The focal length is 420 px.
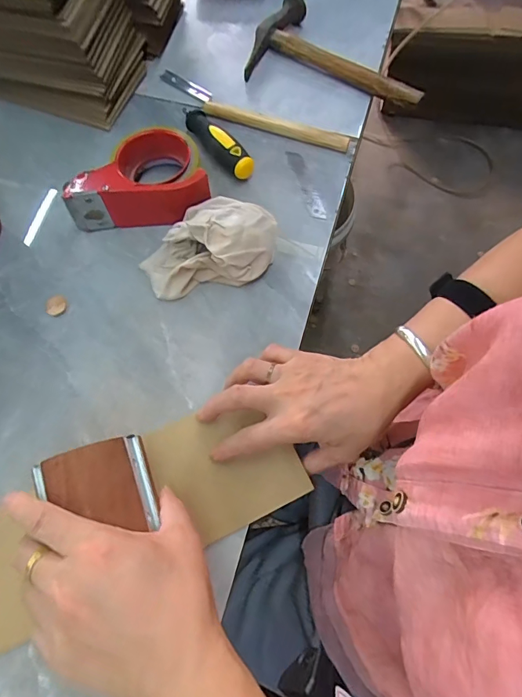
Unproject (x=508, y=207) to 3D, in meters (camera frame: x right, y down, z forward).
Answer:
(0.797, -0.455, 1.352)

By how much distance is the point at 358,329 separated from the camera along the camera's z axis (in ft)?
4.02

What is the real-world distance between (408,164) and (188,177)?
1.33 meters

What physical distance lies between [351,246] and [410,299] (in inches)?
9.58

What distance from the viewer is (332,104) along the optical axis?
1.752 ft

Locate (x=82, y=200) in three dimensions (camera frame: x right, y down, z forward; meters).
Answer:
(-0.183, -0.152, 0.430)

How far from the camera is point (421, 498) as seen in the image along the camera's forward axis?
228 mm

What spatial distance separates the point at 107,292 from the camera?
1.468ft

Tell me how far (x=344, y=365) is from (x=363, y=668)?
257 mm

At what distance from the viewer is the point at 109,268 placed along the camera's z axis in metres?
0.46

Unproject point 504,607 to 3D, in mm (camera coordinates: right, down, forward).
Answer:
(105, 112, 181)

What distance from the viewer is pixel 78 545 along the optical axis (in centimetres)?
24.7

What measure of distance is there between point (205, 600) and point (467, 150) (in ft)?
5.83

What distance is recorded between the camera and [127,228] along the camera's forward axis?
1.540ft

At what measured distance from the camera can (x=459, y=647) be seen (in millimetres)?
195

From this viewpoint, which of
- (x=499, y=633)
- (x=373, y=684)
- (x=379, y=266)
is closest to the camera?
(x=499, y=633)

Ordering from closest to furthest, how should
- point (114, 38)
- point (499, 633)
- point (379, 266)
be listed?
1. point (499, 633)
2. point (114, 38)
3. point (379, 266)

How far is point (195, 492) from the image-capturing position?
0.38 metres

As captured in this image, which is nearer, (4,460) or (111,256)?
(4,460)

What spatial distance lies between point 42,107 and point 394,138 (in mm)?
1359

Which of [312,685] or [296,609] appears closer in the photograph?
[312,685]

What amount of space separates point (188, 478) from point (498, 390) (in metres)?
0.28

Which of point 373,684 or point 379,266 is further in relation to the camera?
point 379,266
